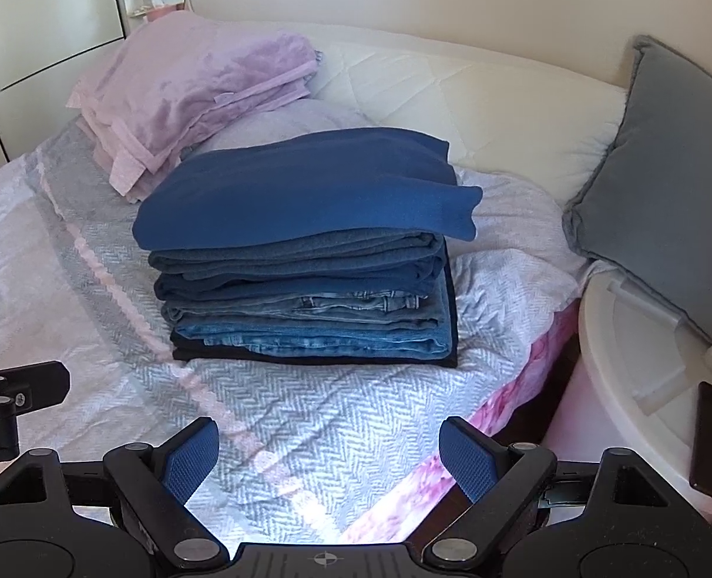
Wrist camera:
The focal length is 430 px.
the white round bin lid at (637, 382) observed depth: 45.6 centimetres
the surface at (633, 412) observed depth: 42.4 centimetres
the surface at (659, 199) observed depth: 51.7 centimetres
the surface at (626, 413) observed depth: 42.5 centimetres
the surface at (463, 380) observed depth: 47.0 centimetres
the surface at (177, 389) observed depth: 48.4 centimetres
